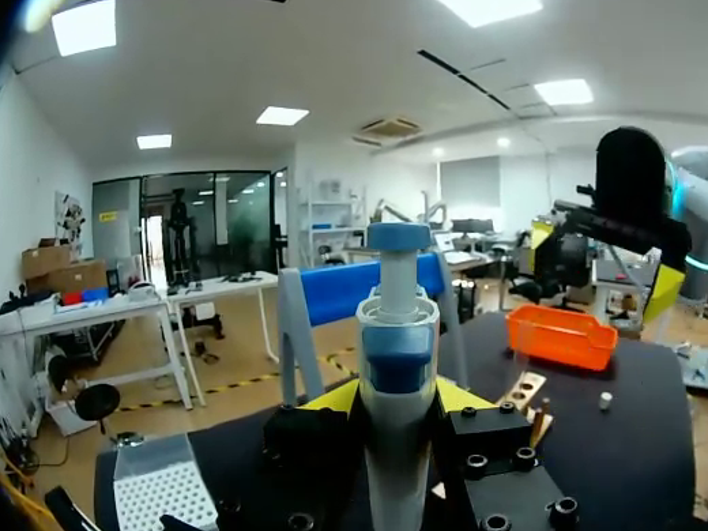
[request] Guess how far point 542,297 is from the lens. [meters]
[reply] The camera is 2.10m from point 542,297.
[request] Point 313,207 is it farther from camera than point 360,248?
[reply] yes
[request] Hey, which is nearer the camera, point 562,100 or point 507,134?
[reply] Point 562,100.
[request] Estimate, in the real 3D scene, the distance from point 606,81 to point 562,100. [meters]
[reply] roughly 0.69m
